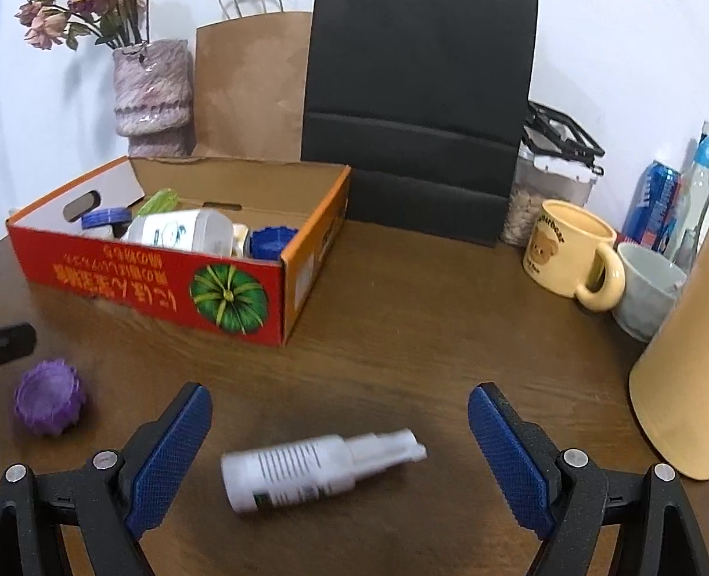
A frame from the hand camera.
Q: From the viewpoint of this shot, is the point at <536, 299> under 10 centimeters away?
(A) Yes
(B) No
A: B
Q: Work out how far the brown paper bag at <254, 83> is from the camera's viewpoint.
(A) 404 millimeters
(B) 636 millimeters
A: A
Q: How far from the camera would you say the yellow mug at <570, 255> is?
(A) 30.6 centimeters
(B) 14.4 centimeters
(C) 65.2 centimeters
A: A
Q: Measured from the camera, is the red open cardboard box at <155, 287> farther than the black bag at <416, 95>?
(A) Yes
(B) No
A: B
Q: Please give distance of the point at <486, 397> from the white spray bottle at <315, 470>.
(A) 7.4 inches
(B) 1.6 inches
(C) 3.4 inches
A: C
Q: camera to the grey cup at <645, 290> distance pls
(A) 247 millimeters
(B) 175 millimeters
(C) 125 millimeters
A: A
